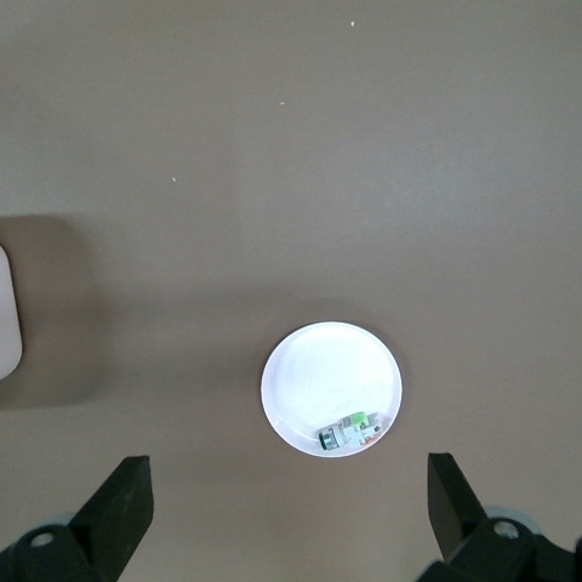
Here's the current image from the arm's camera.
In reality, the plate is 7.2 in wide.
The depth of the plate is 24.6 in.
